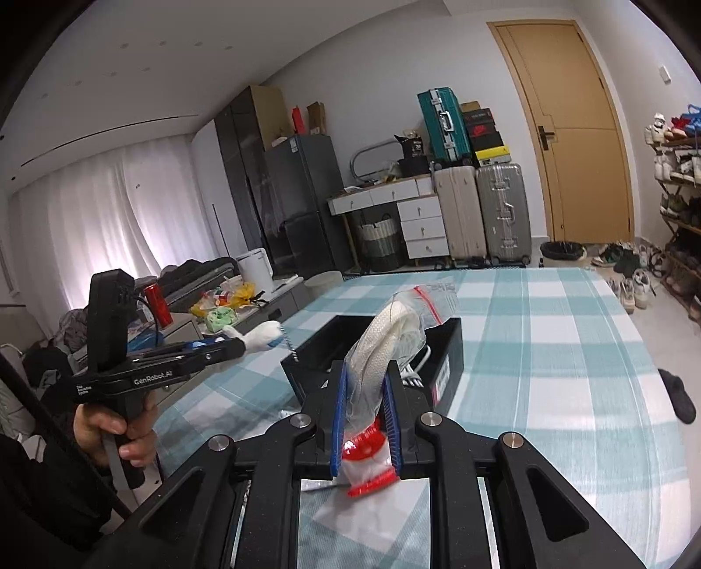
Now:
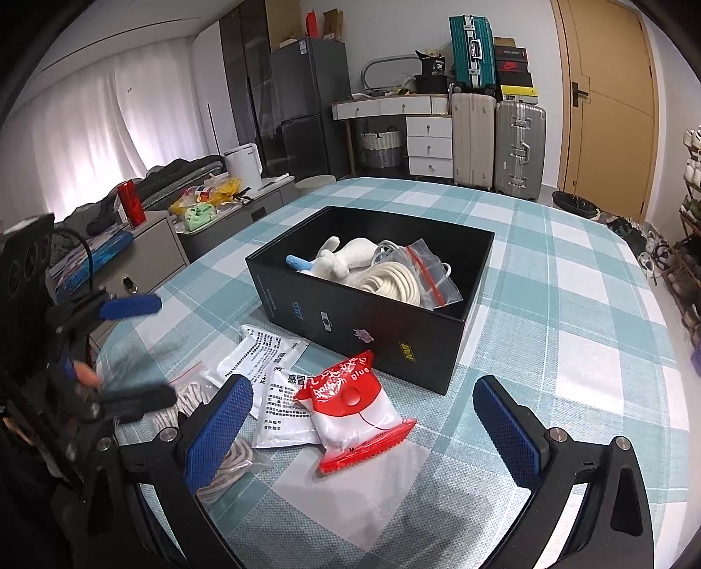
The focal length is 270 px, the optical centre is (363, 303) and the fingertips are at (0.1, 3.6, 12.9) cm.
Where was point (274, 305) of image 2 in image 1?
[305, 395]
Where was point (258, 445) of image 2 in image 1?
[304, 488]
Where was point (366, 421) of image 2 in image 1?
[376, 461]
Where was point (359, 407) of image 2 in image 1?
[371, 453]
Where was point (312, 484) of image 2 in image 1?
[342, 511]
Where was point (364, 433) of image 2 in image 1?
[376, 469]
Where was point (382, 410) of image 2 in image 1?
[386, 454]
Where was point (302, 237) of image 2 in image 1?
[322, 343]
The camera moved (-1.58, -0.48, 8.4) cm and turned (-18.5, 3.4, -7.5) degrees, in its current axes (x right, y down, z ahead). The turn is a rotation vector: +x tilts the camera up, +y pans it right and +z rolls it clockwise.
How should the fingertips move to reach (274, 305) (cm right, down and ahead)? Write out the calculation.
In image 1: (305, 395)
Lens distortion: too large to triangulate
Depth ~ 22.5 cm
Right of the camera ~ -7.7 cm
Down from the camera ~ 0.2 cm
From the fingertips = (right, down, depth) - fingertips = (-7.7, 0.2, 22.5) - (0.1, 3.6, 12.9) = (-7.8, -3.4, 9.6) cm
Would the fingertips close on that exact spot? no
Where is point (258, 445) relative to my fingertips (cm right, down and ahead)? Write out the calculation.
In image 1: (304, 488)
Lens distortion: too large to triangulate
Depth ~ 14.4 cm
Right of the camera ~ -6.7 cm
Down from the camera ~ 9.0 cm
From the fingertips = (right, down, depth) - fingertips = (-6.7, 9.0, 14.4) - (0.1, 3.6, 12.9) = (-6.8, 5.4, 1.5) cm
Would the fingertips close on that exact spot? no
